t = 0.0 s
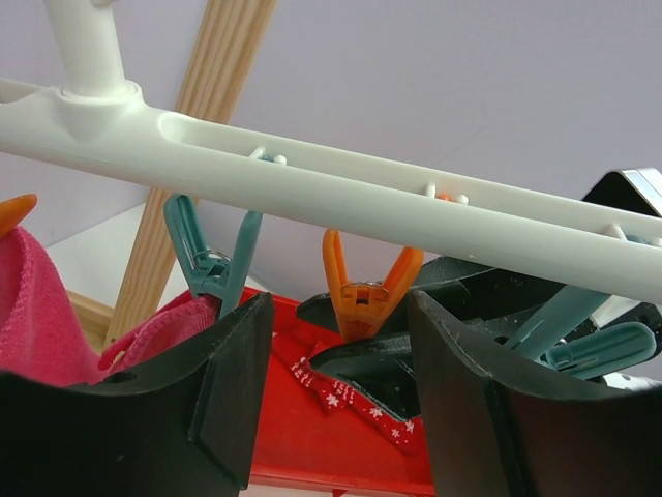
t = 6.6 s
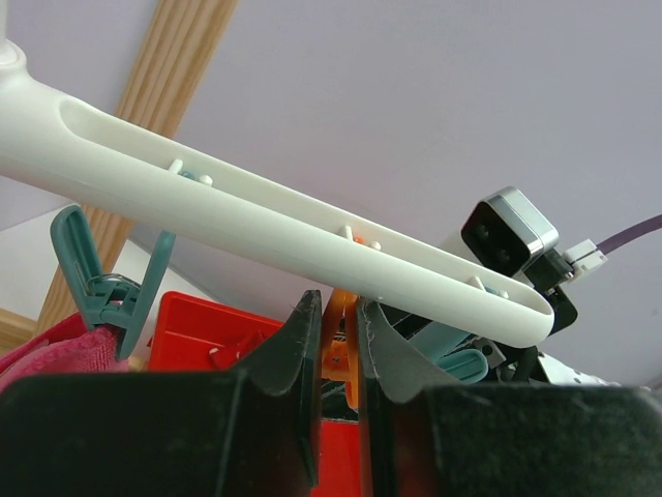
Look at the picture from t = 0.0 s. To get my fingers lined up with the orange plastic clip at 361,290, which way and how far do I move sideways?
0.8 cm to the right to line up with the orange plastic clip at 361,290.
